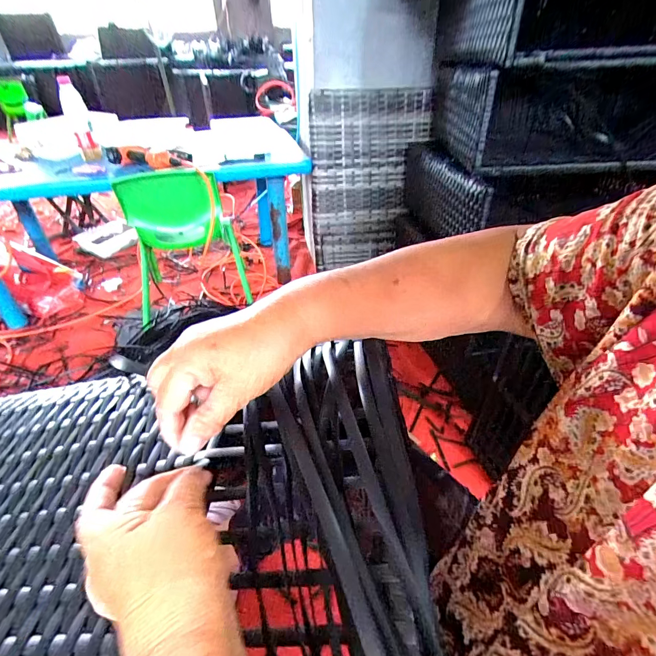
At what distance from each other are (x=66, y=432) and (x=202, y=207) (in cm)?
93.6

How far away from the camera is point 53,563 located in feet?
0.872

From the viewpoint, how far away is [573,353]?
28.1 cm

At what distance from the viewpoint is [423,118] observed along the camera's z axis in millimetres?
1136

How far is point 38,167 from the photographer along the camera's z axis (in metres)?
1.250

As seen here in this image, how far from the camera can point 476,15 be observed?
2.601 feet

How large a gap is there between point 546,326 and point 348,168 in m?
1.005

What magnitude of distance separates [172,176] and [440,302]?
3.241 feet

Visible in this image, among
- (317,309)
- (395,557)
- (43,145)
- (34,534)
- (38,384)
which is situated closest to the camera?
(395,557)

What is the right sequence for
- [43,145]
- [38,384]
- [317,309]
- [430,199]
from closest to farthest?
[317,309] < [430,199] < [38,384] < [43,145]

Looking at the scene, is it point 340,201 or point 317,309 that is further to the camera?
point 340,201

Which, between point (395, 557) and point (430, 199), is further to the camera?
point (430, 199)

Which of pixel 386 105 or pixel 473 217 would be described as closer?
pixel 473 217

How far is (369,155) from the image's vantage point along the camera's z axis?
3.834 feet

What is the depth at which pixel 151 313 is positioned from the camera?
1.307 meters

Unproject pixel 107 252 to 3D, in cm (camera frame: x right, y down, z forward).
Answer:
(-99.1, -33.8, 167.4)

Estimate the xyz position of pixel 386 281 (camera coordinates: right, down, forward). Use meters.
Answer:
(0.044, -0.035, 0.281)

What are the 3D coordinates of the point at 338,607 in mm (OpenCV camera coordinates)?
(6, 151, 200)

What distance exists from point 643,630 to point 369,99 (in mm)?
1262

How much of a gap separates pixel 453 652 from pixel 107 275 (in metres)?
1.708

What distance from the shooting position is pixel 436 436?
92.5cm

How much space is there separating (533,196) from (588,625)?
898mm

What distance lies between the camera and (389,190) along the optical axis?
119.8cm
